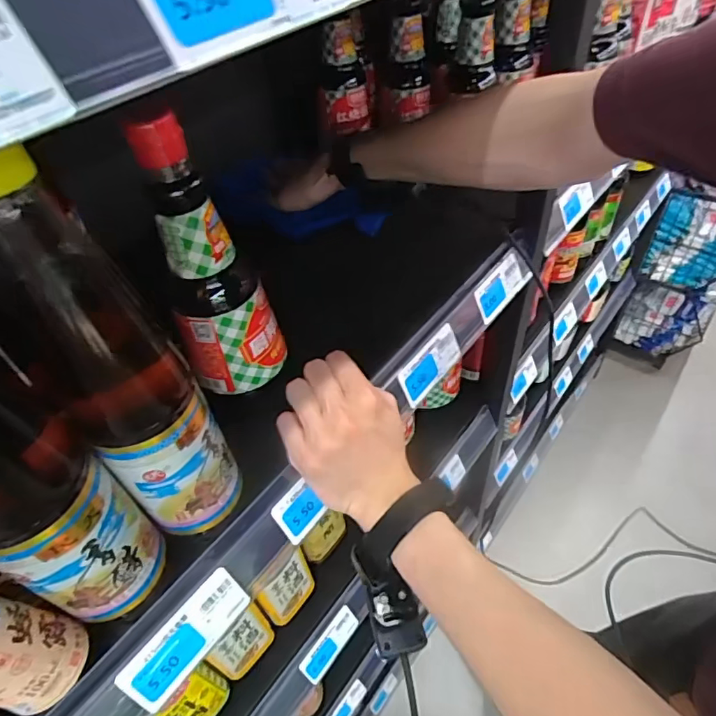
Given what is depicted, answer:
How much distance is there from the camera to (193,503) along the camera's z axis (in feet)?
0.94

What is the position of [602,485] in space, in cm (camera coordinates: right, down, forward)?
(77.6, 40.4, 158.0)

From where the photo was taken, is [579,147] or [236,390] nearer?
[579,147]

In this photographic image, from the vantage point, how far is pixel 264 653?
537 millimetres

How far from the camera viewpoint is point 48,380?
225 mm

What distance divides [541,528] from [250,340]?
137.1 centimetres

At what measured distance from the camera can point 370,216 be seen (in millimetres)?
562

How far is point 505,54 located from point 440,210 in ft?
0.67

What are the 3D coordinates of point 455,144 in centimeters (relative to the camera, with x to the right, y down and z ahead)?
(7.6, -16.6, 38.7)

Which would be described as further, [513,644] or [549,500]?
[549,500]

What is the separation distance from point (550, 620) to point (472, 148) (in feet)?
1.06

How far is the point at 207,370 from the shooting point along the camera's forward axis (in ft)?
1.20

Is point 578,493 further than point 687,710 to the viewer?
Yes

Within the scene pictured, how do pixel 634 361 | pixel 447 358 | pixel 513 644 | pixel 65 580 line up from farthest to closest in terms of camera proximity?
pixel 634 361, pixel 447 358, pixel 513 644, pixel 65 580

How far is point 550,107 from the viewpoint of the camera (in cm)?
31.9

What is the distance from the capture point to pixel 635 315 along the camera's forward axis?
5.972ft

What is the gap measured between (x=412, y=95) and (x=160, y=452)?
531 mm

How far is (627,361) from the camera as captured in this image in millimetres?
1851

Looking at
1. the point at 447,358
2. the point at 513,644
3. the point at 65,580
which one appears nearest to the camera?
the point at 65,580

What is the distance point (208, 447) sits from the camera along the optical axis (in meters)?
0.27

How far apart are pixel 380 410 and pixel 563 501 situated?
1.41 m

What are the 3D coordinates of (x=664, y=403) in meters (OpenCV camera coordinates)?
(1.084, 0.159, 1.761)

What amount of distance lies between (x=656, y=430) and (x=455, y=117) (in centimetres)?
172.4
